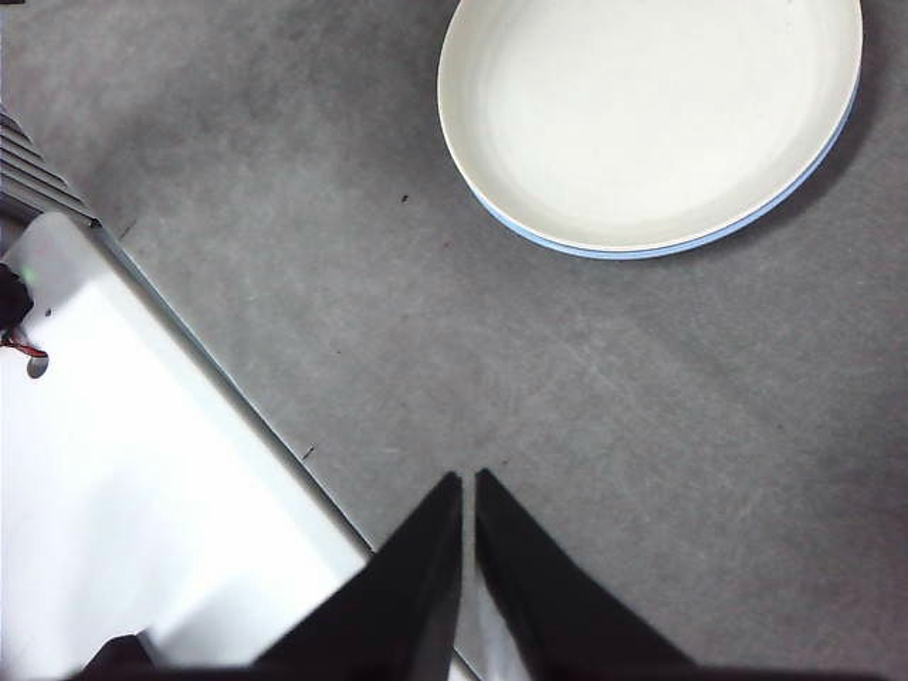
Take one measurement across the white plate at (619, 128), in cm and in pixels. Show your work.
True span ≈ 18.8 cm
Opposite edges: (443, 129), (840, 129)
Span in pixels = 840 - 443 = 397 px
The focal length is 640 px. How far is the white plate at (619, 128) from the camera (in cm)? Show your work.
Distance from the camera = focal length × true span / span in pixels = 640 × 18.8 / 397 = 30.3 cm
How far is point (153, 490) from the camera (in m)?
0.381
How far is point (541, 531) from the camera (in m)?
0.096
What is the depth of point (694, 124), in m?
0.322
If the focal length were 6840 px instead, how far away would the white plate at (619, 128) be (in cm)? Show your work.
Distance from the camera = focal length × true span / span in pixels = 6840 × 18.8 / 397 = 323.9 cm
